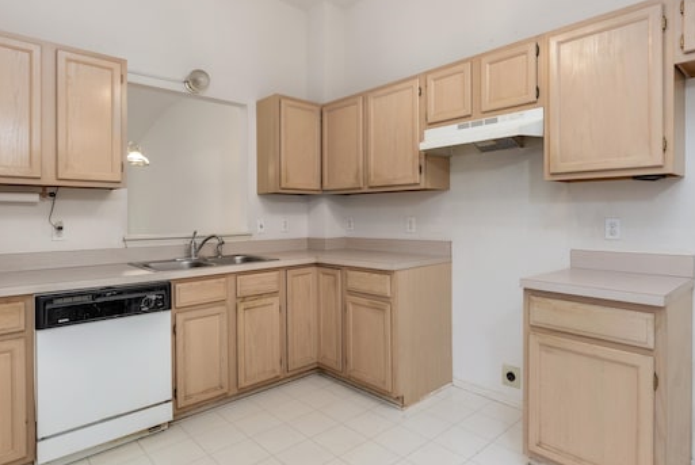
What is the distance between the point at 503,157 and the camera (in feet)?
8.72

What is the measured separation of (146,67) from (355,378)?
8.58 ft

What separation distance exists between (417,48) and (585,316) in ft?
7.60

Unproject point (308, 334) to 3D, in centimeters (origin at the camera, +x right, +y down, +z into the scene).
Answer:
(-30, 76, 312)

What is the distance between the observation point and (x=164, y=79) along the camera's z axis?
291 cm

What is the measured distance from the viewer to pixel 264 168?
3349mm

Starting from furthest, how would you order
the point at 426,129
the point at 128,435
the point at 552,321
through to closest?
the point at 426,129, the point at 128,435, the point at 552,321

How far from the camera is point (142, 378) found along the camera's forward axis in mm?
2276

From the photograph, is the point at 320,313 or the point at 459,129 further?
the point at 320,313

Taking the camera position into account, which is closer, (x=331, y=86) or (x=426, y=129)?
(x=426, y=129)

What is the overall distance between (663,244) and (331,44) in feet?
9.70

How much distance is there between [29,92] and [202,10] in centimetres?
152

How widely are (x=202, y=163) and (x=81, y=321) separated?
195 centimetres

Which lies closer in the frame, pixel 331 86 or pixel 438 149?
pixel 438 149

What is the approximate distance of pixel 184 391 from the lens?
248 centimetres

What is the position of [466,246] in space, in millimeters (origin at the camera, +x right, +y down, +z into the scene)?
(833, 90, 2894)

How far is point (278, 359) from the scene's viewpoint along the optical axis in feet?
9.68

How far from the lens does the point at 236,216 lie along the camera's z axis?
11.4ft

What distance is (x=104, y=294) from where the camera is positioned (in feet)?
6.93

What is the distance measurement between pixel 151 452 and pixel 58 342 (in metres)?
0.74

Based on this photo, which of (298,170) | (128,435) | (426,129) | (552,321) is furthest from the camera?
(298,170)

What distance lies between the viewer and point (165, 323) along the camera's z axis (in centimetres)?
235

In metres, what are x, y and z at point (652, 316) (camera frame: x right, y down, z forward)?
(1.18, 0.32, 1.62)
